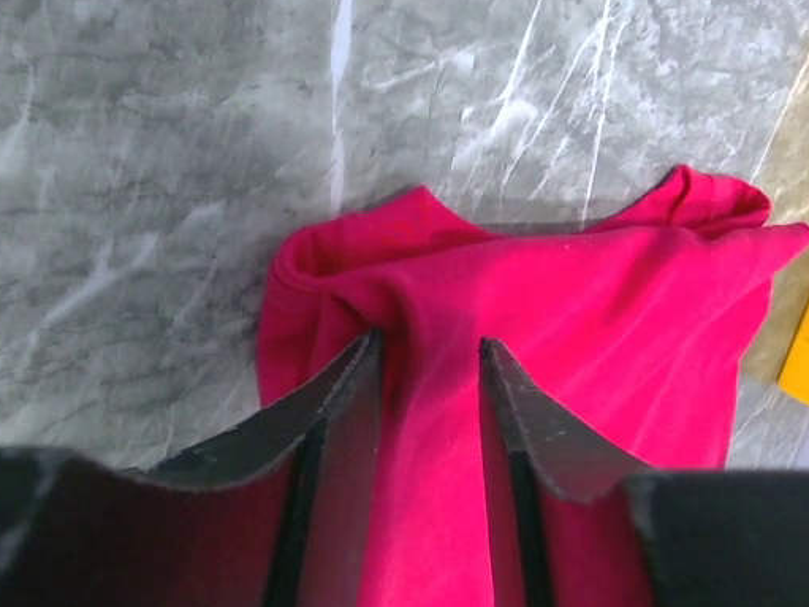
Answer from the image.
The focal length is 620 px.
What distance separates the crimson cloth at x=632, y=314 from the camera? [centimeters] approximately 21.8 cm
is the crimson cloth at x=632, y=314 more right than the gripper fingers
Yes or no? yes
